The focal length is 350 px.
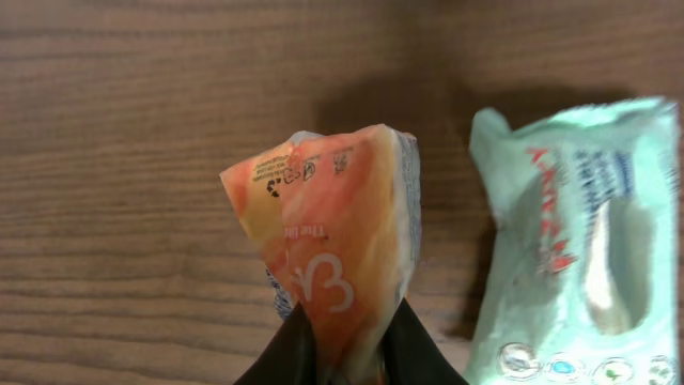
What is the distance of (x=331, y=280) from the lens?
7.0 centimetres

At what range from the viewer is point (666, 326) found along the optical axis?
111 mm

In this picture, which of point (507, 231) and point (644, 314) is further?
point (507, 231)

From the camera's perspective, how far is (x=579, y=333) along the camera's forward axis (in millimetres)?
112

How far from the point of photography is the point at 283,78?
0.175 meters

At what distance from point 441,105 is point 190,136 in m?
0.127

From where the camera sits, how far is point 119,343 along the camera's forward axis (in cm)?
17.1

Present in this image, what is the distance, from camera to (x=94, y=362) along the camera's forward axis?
17.2 centimetres

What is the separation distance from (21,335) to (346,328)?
206 millimetres

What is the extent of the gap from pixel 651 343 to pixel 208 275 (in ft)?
0.577

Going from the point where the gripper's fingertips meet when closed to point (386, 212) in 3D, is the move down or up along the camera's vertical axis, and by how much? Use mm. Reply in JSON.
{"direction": "up", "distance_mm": 30}

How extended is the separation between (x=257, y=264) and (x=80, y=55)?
0.156 m

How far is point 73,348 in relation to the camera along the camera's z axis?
174 mm

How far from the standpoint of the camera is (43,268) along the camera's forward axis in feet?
0.593

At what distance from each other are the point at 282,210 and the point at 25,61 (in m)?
0.221

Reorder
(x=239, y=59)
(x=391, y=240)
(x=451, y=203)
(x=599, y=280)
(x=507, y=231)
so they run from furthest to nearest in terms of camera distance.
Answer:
1. (x=239, y=59)
2. (x=451, y=203)
3. (x=507, y=231)
4. (x=599, y=280)
5. (x=391, y=240)

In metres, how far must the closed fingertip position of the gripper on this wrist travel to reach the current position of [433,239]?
0.076

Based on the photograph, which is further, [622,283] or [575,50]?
[575,50]

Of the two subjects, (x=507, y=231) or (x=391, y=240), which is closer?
(x=391, y=240)

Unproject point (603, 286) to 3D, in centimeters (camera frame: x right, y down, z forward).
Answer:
(8.2, 3.0, 11.0)

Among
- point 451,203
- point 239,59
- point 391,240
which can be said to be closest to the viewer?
point 391,240

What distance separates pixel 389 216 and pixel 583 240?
0.254ft

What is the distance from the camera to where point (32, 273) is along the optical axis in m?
0.181

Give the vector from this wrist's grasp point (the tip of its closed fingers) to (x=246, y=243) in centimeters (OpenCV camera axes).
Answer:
(-4.7, -0.9, 7.4)

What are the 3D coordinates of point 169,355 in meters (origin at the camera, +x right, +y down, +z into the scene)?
(-0.086, 0.079, 0.168)

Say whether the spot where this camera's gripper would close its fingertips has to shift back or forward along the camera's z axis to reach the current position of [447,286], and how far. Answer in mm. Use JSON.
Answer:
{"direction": "forward", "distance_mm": 60}

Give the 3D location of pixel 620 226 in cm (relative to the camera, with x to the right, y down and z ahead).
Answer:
(8.8, 1.0, 11.0)
